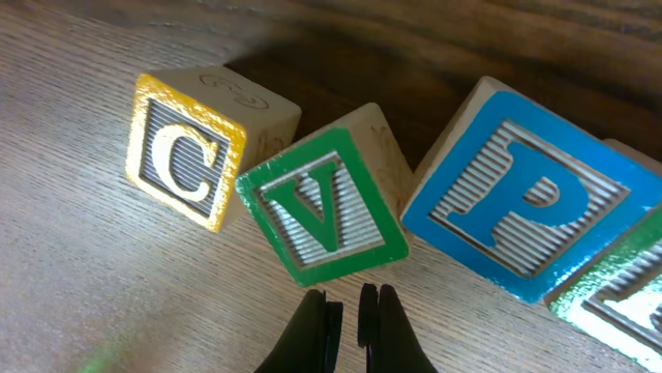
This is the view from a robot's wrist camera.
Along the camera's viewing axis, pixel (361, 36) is 8.5 cm out.
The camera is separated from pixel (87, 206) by 14.5 cm.
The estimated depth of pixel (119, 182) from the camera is 13.2 cm.
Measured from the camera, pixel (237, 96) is 8.3 cm away.
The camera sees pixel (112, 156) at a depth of 12.9 cm.
